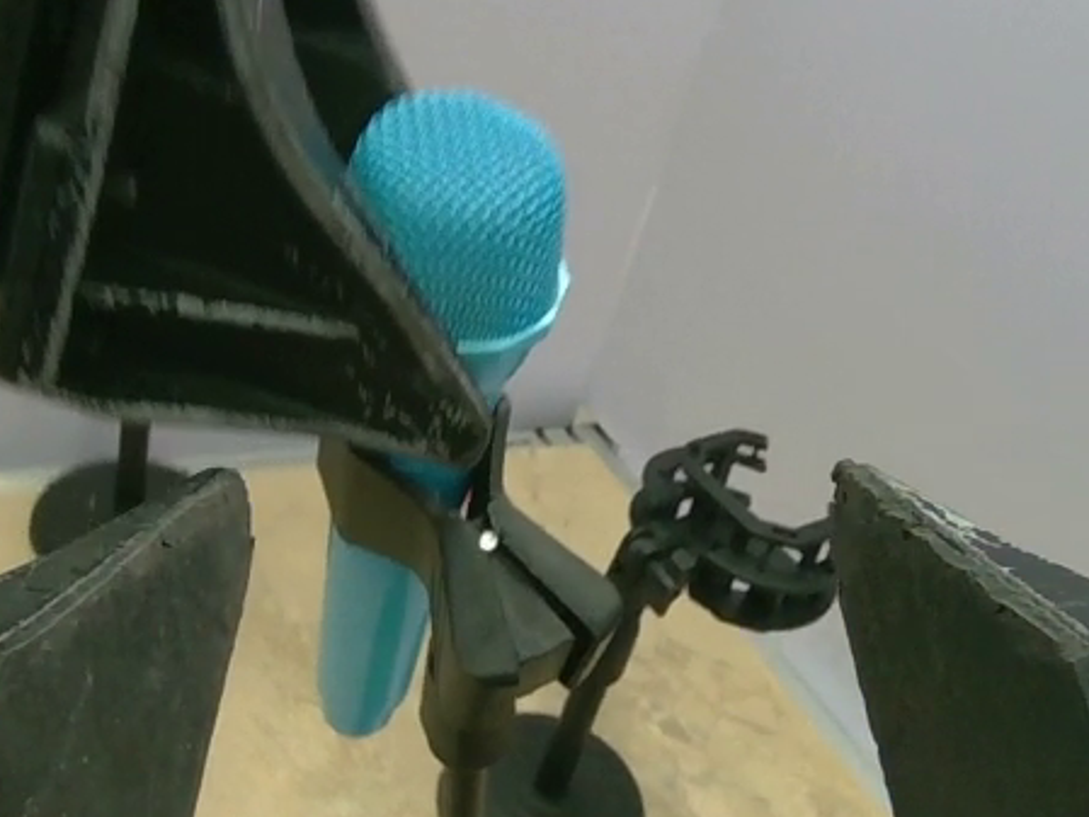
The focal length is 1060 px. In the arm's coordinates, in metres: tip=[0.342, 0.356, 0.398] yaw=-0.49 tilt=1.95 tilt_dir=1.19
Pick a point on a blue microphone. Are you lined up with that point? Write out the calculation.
Blue microphone: at (459, 178)
Where the gripper would land if lowered straight down: below the picture
Error right in the picture ≈ -0.023 m
Error up in the picture ≈ 0.064 m
Picture right, in the arm's axes = (cos(yaw), sin(yaw)) = (cos(-0.49), sin(-0.49)) = (0.882, -0.471)
Picture up, in the arm's axes = (-sin(yaw), cos(yaw)) = (0.471, 0.882)
Move = error right * picture right + error up * picture up = -0.023 * (0.882, -0.471) + 0.064 * (0.471, 0.882) = (0.010, 0.067) m
New position = tip + move = (0.342, 0.356) + (0.010, 0.067) = (0.352, 0.423) m
Length of the move = sqrt(0.010^2 + 0.067^2) = 0.068 m
Lined up (within 0.02 m)? 0.068 >= 0.02, so no
